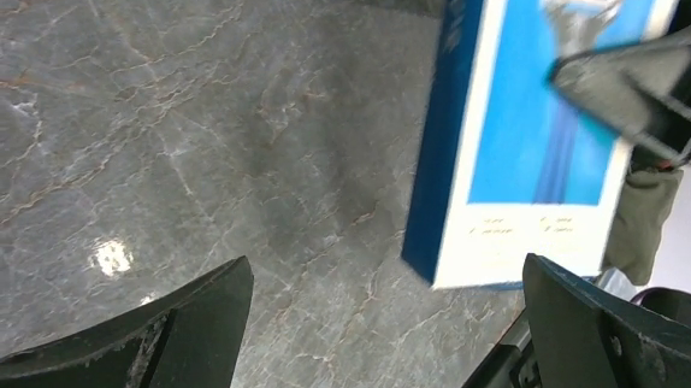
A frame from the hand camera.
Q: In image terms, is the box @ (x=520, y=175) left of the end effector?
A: No.
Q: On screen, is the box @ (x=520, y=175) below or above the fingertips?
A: In the camera image, the box @ (x=520, y=175) is above the fingertips.
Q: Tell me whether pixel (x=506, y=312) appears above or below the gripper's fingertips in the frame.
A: In the frame, pixel (x=506, y=312) is below the gripper's fingertips.
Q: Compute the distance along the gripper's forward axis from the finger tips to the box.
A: 0.075 m more.
